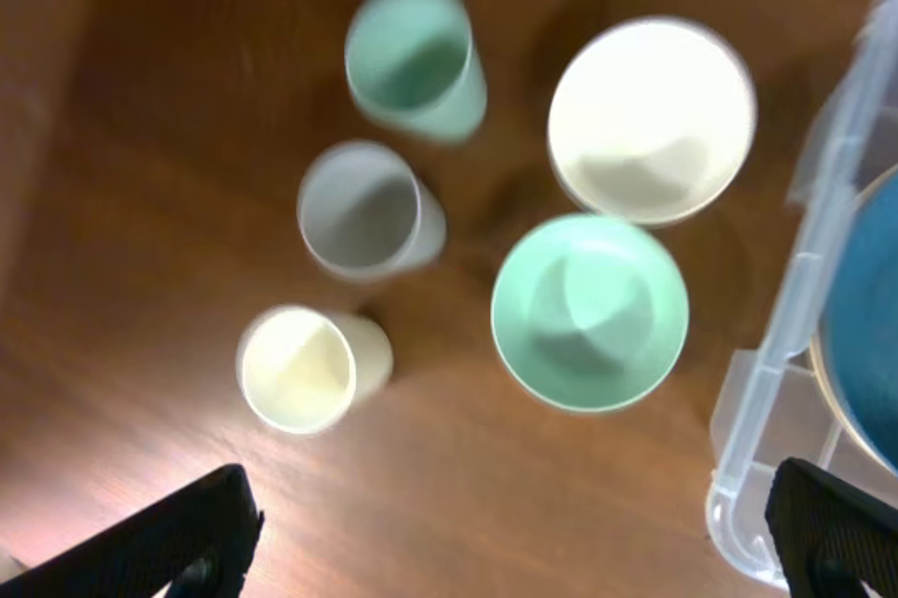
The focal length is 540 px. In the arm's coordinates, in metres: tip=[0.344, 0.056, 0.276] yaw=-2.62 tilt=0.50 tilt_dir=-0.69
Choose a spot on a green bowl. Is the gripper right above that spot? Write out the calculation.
Green bowl: pixel (589, 298)
Spot straight below the gripper: (594, 354)
Offset right in the picture ≈ -0.003 m
Offset up in the picture ≈ 0.039 m
Picture right, in the arm's axes = (cos(yaw), sin(yaw)) = (cos(-2.62), sin(-2.62)) = (-0.867, -0.498)
Picture up, in the arm's axes = (-sin(yaw), cos(yaw)) = (0.498, -0.867)
Move = offset right · picture right + offset up · picture up = -0.003 · (-0.867, -0.498) + 0.039 · (0.498, -0.867) = (0.022, -0.032) m
New position = tip + move = (0.344, 0.056) + (0.022, -0.032) = (0.366, 0.024) m
Length of the move = √(0.022² + (-0.032)²) = 0.039 m
Lined up (within 0.02 m)? 0.039 ≥ 0.02, so no
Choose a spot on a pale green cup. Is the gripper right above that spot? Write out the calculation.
Pale green cup: pixel (414, 75)
Spot straight below the gripper: (594, 354)
Offset right in the picture ≈ -0.125 m
Offset up in the picture ≈ 0.193 m
Picture right, in the arm's axes = (cos(yaw), sin(yaw)) = (cos(-2.62), sin(-2.62)) = (-0.867, -0.498)
Picture up, in the arm's axes = (-sin(yaw), cos(yaw)) = (0.498, -0.867)
Move = offset right · picture right + offset up · picture up = -0.125 · (-0.867, -0.498) + 0.193 · (0.498, -0.867) = (0.204, -0.105) m
New position = tip + move = (0.344, 0.056) + (0.204, -0.105) = (0.548, -0.049) m
Length of the move = √(0.204² + (-0.105)²) = 0.229 m
Lined up (within 0.02 m)? 0.229 ≥ 0.02, so no
